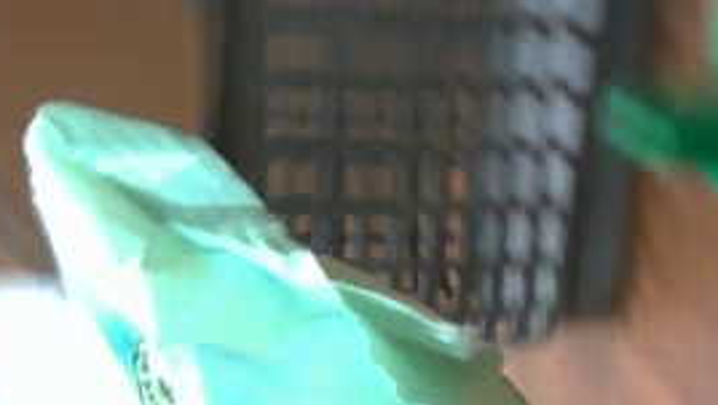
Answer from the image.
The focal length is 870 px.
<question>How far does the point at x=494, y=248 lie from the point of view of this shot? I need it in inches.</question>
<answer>~21.8 inches</answer>
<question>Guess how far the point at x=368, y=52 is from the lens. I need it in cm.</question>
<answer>~51.3 centimeters</answer>
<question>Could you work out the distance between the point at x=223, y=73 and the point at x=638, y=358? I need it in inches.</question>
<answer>~12.0 inches</answer>
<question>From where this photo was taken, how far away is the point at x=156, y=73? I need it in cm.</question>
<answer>~91.0 centimeters</answer>
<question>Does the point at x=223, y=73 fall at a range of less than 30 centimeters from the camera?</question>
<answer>no</answer>
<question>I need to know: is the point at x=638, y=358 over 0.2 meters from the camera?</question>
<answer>yes</answer>
